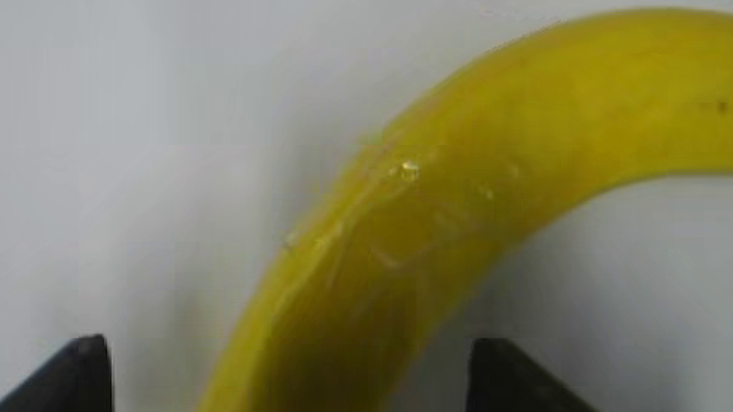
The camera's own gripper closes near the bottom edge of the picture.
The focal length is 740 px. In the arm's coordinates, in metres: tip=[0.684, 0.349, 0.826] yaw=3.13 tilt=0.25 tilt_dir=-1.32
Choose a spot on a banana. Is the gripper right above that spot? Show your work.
Banana: at (423, 264)
Where the gripper would land: (294, 353)
Gap right in the image ≈ 0.024 m
Gap up in the image ≈ 0.016 m
Image right, in the arm's axes = (cos(yaw), sin(yaw)) = (cos(3.13), sin(3.13)) = (-1.000, 0.012)
Image up, in the arm's axes = (-sin(yaw), cos(yaw)) = (-0.012, -1.000)
Move = gap right × image right + gap up × image up = 0.024 × (-1.000, 0.012) + 0.016 × (-0.012, -1.000) = (-0.024, -0.016) m
Goal = tip + move = (0.684, 0.349) + (-0.024, -0.016) = (0.660, 0.333) m
Distance to move = √((-0.024)² + (-0.016)²) = 0.029 m
Lined up (within 0.02 m)? 0.029 ≥ 0.02, so no
